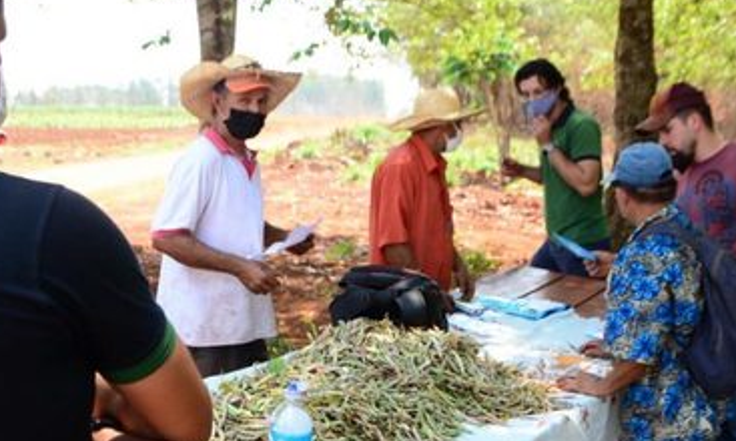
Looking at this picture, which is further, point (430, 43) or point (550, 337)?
point (430, 43)

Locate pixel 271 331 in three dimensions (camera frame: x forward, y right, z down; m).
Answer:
(3.89, -0.41, 0.48)

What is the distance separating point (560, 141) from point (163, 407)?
411cm

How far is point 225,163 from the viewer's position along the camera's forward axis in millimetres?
3627

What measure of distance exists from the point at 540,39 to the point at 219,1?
19270mm

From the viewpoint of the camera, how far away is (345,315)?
3446 mm

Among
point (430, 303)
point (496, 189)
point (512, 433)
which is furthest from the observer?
point (496, 189)

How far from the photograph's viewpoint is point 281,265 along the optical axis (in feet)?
32.1

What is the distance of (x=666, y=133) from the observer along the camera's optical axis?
3.82 m

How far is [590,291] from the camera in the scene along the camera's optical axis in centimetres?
477

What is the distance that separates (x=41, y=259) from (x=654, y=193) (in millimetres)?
2513

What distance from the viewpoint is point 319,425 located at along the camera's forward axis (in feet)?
8.38

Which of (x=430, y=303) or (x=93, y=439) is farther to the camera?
(x=430, y=303)

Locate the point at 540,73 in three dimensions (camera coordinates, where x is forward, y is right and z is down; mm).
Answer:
(5070, 942, -803)

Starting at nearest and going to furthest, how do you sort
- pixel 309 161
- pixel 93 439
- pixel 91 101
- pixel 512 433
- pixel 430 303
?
pixel 93 439 → pixel 512 433 → pixel 430 303 → pixel 309 161 → pixel 91 101

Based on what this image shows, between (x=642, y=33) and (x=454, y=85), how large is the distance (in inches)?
580

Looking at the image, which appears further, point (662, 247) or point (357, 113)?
point (357, 113)

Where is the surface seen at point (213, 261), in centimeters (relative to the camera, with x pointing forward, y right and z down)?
(347, -59, 16)

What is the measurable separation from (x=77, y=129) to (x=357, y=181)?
21990mm

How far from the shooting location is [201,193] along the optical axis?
11.6 ft

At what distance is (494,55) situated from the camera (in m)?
18.3

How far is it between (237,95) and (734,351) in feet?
6.85

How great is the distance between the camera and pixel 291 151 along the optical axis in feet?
70.1
